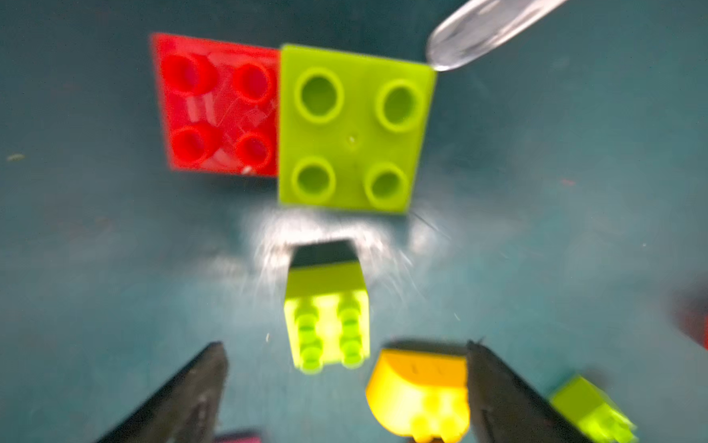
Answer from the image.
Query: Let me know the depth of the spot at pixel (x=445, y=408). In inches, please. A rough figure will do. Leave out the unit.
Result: 6
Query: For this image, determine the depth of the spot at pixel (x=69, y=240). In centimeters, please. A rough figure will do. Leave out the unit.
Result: 10
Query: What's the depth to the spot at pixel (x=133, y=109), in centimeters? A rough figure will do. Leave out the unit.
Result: 9
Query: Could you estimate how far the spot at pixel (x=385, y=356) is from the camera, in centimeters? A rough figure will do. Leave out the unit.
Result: 15
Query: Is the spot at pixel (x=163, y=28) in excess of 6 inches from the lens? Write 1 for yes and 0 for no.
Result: 0
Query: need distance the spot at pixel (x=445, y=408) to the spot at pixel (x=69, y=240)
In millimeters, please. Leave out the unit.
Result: 182
